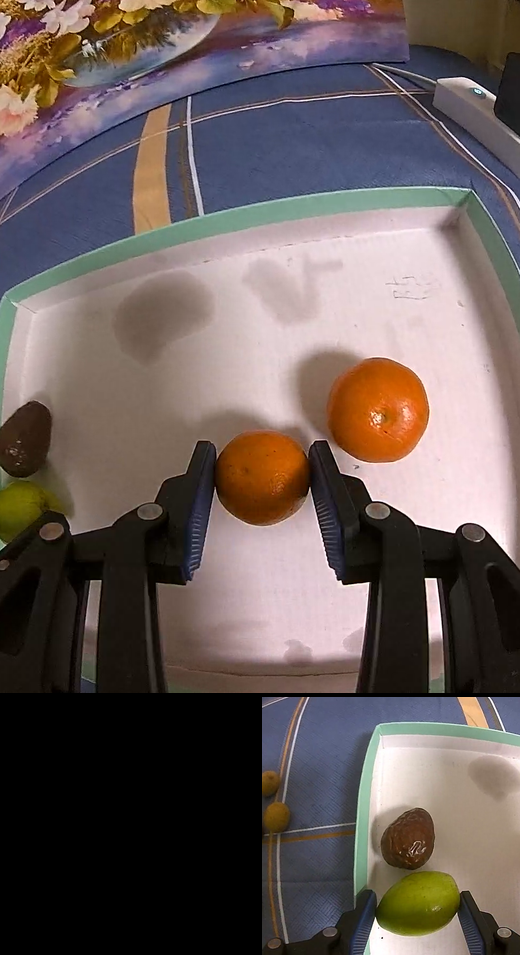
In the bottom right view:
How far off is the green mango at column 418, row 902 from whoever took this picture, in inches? It's roughly 4.1 inches from the lens.
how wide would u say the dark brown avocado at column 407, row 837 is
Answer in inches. 1.3 inches wide.
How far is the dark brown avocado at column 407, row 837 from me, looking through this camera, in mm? The camera is 118 millimeters from the dark brown avocado at column 407, row 837.
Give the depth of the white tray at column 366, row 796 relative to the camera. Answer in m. 0.128 meters from the camera.
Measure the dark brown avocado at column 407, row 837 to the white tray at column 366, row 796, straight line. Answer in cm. About 4.2 centimeters apart.
